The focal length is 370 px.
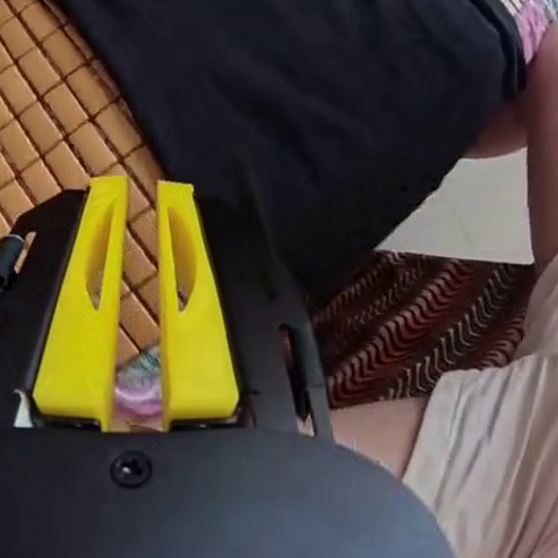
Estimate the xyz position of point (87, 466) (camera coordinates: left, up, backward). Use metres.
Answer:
(0.026, -0.030, -0.049)

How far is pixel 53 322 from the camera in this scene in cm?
6.8

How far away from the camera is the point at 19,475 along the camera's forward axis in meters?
0.044

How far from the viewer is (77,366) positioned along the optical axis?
0.212ft

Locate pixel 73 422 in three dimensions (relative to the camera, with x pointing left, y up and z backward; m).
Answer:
(0.035, -0.029, -0.061)

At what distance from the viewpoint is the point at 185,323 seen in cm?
8.0

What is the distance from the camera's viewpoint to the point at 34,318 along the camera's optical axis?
0.218 feet

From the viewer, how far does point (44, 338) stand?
6.5cm

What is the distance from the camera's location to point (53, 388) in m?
0.060

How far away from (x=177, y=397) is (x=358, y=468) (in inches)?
1.37

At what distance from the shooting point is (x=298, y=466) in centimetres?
6.0

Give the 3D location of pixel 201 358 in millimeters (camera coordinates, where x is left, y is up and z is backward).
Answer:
(15, -16, -75)

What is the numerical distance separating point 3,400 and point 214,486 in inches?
1.55

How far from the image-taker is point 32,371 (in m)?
0.060
